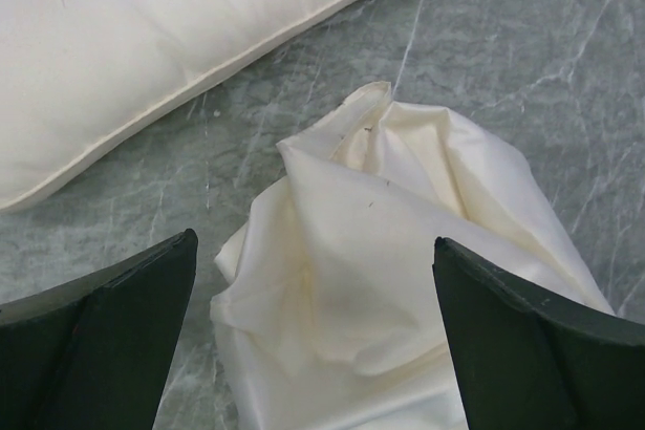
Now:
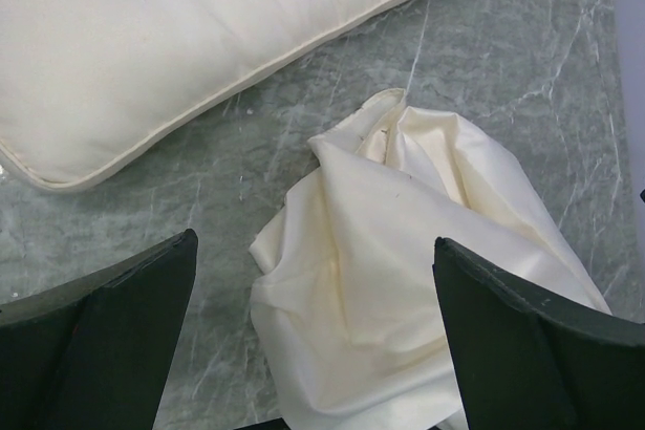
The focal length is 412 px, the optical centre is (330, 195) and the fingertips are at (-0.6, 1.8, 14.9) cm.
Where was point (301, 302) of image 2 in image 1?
[265, 320]
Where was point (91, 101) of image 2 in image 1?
[10, 120]
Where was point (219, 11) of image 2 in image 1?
[154, 12]
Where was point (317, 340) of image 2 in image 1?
[284, 358]
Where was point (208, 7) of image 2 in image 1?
[141, 10]
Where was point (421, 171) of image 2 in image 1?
[403, 174]
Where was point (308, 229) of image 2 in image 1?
[273, 241]
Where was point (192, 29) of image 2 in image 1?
[122, 36]
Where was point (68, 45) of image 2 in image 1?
out of view
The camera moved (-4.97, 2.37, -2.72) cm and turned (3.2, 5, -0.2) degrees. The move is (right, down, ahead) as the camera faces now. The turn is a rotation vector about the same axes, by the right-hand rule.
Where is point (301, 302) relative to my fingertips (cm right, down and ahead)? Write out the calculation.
Same point in image 1: (265, 320)
Lens distortion: small
Without the rotation = (265, 320) rotated by (-3.2, -5, 0.2) degrees = (225, 348)
Shift in x = 225 - 301 = -76 px
Pixels from centre = 225 - 330 = -105 px
Depth = (focal length × move right - pixels from centre × move ahead) / shift = (412 × (-4.97) - (-105) × (-2.72)) / (-76) = (-2047.64 - 285.6) / (-76) = -2333.24 / (-76) = 30.7 cm
Right of the camera = (x - centre x) × depth / focal length = (301 - 330) × 30.7 / 412 = -2.2 cm
Down from the camera = (y - centre y) × depth / focal length = (302 - 195) × 30.7 / 412 = 8.0 cm
From the fingertips = (right, down, depth) - fingertips = (-2.2, 8.0, 30.7) - (-0.6, 1.8, 14.9) = (-1.6, 6.2, 15.8) cm
Between the fingers? no
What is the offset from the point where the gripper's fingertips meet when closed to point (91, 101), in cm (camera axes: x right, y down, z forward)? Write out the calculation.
Same point in image 1: (10, 120)
Lens distortion: small
Without the rotation = (10, 120) rotated by (-3.2, -5, 0.2) degrees = (-48, 138)
Shift in x = -48 - 91 = -139 px
Pixels from centre = -48 - 330 = -378 px
Depth = (focal length × move right - pixels from centre × move ahead) / shift = (412 × (-4.97) - (-378) × (-2.72)) / (-139) = (-2047.64 - 1028.16) / (-139) = -3075.8 / (-139) = 22.1 cm
Right of the camera ≈ -13.0 cm
Down from the camera ≈ -5.2 cm
From the fingertips = (right, down, depth) - fingertips = (-13.0, -5.2, 22.1) - (-0.6, 1.8, 14.9) = (-12.4, -7.0, 7.2) cm
Between the fingers? no
